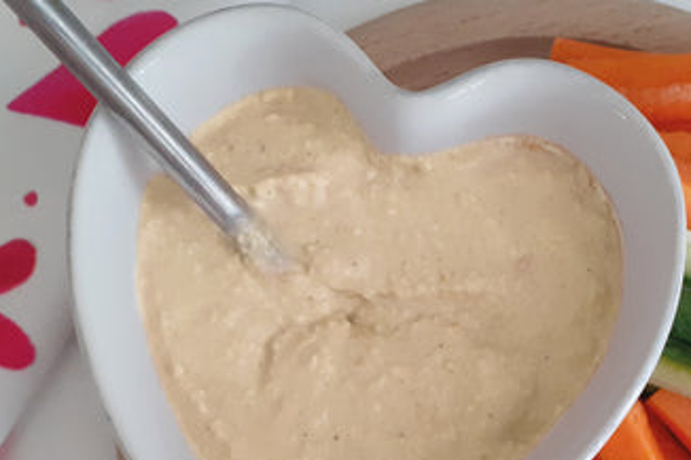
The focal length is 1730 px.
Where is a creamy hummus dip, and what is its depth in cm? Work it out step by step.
Pixel: (374, 319)
Opposite edges: (170, 399), (615, 225)
Size in the image = √((615 − 170)² + (399 − 225)²) = 478 px
Physical size ≈ 10.2 cm
Depth = focal length × physical size ÷ size in the image = 1730 × 10.2 ÷ 478 = 36.9 cm
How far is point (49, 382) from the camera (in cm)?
43.1
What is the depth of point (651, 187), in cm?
36.4
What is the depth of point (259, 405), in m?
0.365
